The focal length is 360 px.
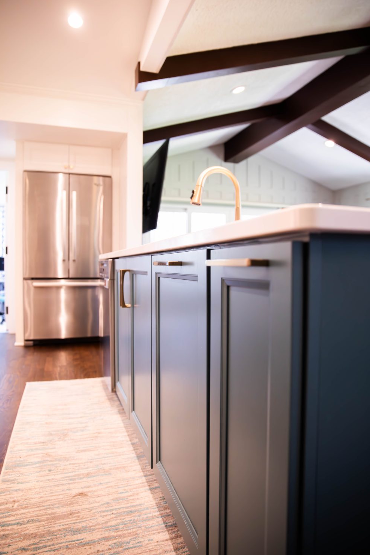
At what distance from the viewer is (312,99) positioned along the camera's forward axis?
4702mm

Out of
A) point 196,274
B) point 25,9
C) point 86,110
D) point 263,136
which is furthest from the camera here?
point 263,136

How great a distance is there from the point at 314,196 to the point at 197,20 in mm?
5457

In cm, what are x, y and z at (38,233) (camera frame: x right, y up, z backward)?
(-165, 49, -398)

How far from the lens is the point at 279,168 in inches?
285

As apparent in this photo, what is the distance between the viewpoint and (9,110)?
3.43 m

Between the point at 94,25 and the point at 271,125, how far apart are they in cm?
330

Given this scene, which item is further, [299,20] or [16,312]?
[16,312]

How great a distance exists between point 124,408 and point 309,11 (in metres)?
3.50

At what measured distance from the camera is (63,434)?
1.78m

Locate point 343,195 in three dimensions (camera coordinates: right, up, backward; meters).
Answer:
(3.34, 1.73, -7.45)

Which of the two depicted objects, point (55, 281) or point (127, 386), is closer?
point (127, 386)

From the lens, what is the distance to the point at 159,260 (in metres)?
1.18

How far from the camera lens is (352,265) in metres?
0.54

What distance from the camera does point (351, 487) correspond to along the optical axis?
0.56 m

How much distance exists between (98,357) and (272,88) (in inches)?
159

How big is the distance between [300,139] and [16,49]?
4584mm

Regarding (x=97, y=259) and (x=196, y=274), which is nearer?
(x=196, y=274)

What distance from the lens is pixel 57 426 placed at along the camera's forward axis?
1876 millimetres

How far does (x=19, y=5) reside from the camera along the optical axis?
2645mm

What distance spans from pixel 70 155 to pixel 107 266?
2.36 metres

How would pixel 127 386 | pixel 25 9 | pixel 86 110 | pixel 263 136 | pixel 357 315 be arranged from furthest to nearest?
pixel 263 136 → pixel 86 110 → pixel 25 9 → pixel 127 386 → pixel 357 315

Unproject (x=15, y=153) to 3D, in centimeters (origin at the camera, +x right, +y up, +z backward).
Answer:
(-213, 156, -444)
